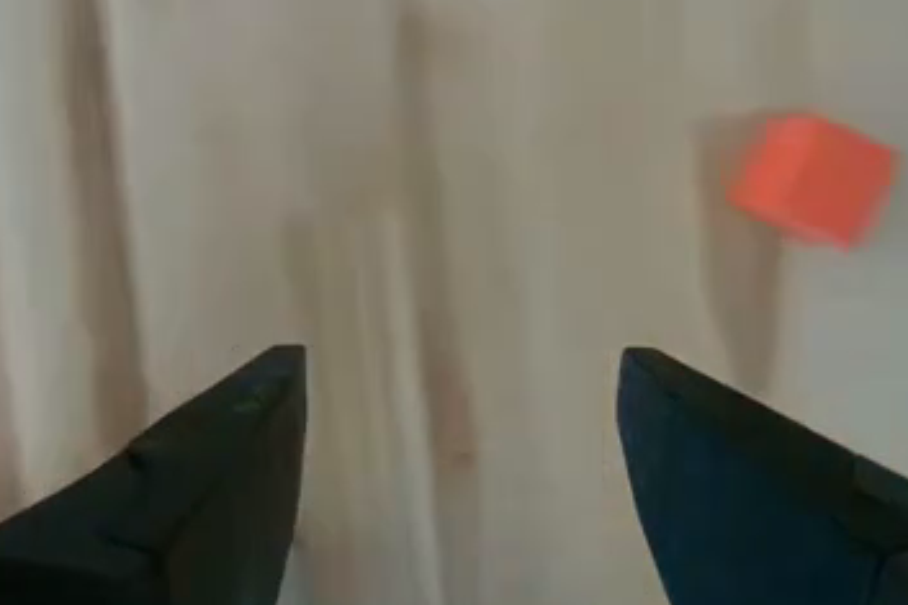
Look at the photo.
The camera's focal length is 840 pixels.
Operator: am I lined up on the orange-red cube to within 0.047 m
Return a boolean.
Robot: false
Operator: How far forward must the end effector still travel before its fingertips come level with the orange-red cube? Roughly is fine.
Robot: 0.14 m
